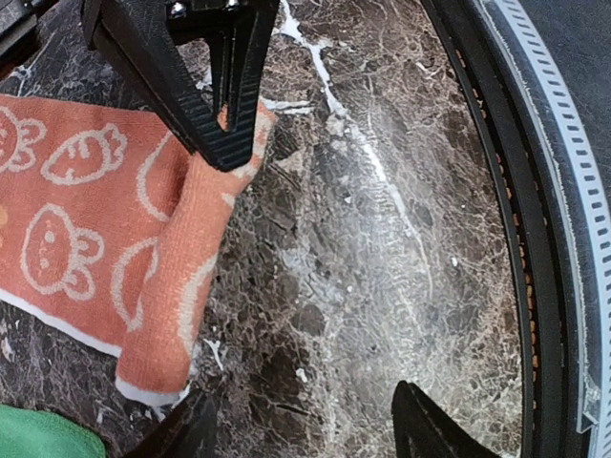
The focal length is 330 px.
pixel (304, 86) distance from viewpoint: 18.7 cm
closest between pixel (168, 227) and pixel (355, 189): pixel (168, 227)
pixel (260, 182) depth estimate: 17.4 cm
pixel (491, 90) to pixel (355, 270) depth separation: 2.8 cm
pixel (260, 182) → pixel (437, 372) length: 14.4 cm
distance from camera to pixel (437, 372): 16.0 cm
